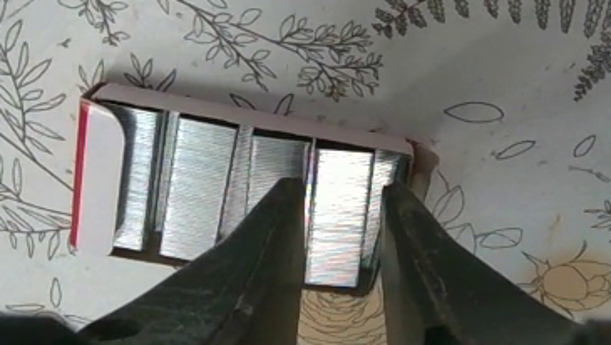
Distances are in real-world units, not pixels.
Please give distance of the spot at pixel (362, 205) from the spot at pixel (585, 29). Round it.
6 centimetres

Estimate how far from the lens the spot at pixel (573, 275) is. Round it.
18 centimetres

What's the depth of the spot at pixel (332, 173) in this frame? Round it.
15 centimetres

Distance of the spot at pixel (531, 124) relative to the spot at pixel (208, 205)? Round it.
7 centimetres

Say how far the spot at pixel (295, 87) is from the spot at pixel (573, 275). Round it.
8 centimetres

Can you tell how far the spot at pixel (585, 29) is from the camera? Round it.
14 centimetres

